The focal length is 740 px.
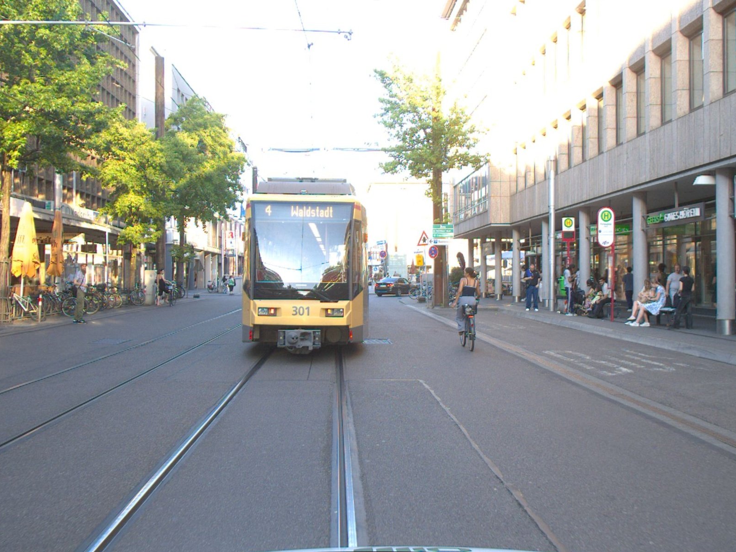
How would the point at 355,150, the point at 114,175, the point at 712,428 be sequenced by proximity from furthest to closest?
the point at 355,150, the point at 114,175, the point at 712,428

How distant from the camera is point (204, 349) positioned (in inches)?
636

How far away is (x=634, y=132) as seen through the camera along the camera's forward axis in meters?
22.8

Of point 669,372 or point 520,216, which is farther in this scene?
point 520,216

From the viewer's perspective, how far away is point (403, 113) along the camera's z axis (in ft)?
117

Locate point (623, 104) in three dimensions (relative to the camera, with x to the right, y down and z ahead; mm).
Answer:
(7939, -5072, 22943)

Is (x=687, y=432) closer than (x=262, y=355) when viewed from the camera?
Yes

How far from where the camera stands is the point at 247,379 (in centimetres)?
1136

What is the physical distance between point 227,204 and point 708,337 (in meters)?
33.6

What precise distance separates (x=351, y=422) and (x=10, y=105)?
1582cm

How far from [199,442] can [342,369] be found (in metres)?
5.83

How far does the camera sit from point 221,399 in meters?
9.46

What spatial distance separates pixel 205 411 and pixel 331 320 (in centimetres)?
447

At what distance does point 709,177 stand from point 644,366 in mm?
7451

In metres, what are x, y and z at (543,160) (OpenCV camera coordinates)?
(7.82, -4.92, 33.03)

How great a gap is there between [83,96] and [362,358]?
526 inches

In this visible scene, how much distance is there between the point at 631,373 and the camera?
1204 centimetres

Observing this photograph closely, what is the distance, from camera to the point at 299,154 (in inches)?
1553

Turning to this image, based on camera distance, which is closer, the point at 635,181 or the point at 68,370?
the point at 68,370

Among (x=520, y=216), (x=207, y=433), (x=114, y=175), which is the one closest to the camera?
(x=207, y=433)

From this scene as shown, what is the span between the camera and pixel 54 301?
1022 inches

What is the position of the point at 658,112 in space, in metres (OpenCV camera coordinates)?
(8.30, -4.46, 21.11)

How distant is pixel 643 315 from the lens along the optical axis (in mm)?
20779
